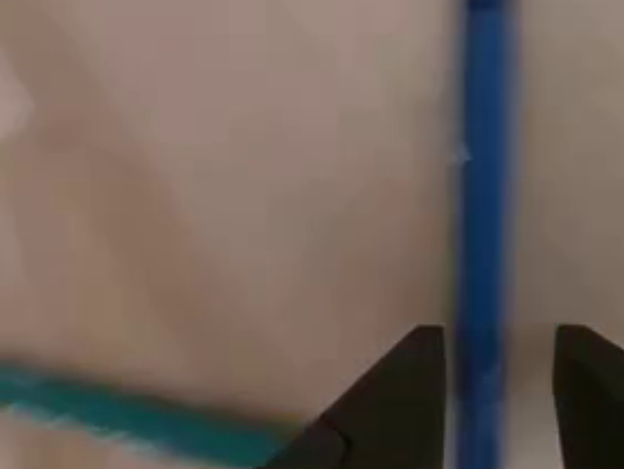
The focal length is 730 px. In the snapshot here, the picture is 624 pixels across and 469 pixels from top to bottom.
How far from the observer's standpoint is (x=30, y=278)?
0.140 meters

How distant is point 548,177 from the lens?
0.104 metres

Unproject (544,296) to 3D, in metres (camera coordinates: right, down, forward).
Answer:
(0.035, 0.009, 0.107)

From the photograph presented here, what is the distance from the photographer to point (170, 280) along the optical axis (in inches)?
5.12

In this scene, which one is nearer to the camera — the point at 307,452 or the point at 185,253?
the point at 307,452

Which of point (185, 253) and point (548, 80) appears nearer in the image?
point (548, 80)

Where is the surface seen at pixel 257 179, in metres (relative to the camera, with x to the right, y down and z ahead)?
(-0.008, -0.009, 0.121)

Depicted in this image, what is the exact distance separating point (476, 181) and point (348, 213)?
2.2 centimetres

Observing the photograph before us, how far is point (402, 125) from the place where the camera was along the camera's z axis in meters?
0.110

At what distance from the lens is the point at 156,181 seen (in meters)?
0.128

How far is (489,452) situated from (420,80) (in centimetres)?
5.8

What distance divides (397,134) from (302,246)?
24 millimetres

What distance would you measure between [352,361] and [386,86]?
0.044 metres

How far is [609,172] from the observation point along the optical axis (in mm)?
100

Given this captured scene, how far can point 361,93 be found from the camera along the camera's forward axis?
4.41 inches

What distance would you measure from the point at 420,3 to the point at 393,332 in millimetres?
51

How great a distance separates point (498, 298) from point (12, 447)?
98mm

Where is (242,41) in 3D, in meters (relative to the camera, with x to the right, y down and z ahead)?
(-0.010, -0.030, 0.118)

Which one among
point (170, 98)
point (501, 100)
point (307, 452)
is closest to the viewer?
point (307, 452)

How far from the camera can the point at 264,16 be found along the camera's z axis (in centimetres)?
11.6

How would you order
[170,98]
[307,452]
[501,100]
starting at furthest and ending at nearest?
[170,98] > [501,100] > [307,452]

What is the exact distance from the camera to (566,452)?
94 mm

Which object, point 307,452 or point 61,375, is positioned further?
point 61,375
